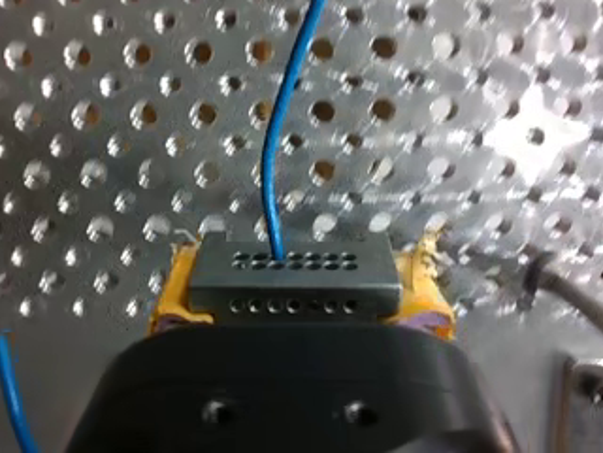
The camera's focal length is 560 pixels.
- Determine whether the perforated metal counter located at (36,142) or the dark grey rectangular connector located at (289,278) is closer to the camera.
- the dark grey rectangular connector
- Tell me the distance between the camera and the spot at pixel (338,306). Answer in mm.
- 115 mm
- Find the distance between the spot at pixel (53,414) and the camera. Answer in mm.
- 220 mm
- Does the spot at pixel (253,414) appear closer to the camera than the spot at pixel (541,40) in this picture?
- yes
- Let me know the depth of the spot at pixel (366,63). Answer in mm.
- 185 mm
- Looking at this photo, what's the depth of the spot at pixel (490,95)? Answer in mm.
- 187 mm
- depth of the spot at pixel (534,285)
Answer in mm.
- 202 mm
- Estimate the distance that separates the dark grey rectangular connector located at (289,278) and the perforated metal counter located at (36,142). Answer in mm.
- 125 mm
